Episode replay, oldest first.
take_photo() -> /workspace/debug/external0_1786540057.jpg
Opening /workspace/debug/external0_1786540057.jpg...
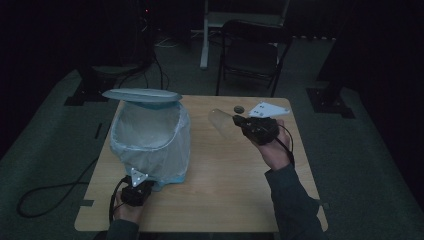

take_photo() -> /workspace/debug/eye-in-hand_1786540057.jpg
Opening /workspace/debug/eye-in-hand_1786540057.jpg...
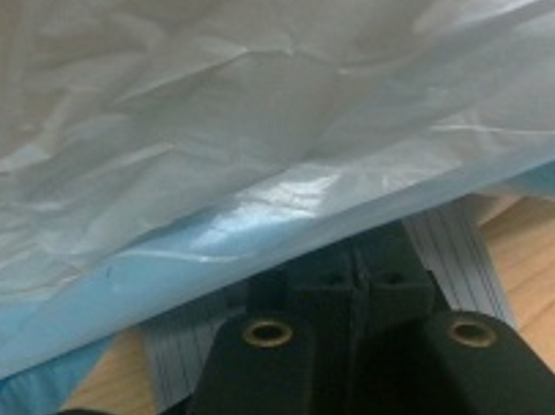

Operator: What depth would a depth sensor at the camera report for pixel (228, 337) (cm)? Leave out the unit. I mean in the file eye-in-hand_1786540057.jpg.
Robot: 7.2
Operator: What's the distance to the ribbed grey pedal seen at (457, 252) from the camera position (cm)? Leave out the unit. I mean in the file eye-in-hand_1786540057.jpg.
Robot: 10.2
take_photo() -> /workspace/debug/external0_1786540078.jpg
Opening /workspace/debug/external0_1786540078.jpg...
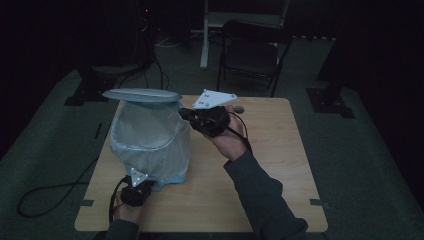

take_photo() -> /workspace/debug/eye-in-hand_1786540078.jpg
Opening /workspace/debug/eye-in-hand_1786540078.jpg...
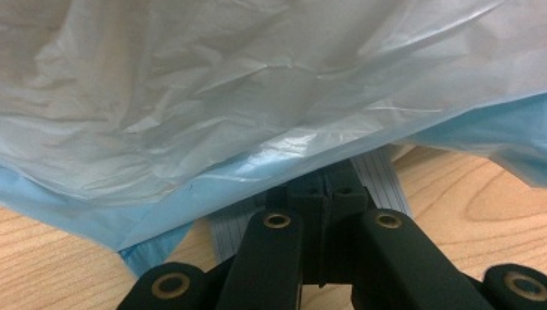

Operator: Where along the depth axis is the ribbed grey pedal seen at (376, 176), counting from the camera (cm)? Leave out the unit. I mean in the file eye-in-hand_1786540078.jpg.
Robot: 10.0
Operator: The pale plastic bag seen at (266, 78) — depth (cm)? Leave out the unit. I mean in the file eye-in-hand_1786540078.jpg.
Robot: 5.6
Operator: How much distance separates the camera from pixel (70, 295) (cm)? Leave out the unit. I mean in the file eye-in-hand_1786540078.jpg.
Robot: 11.2
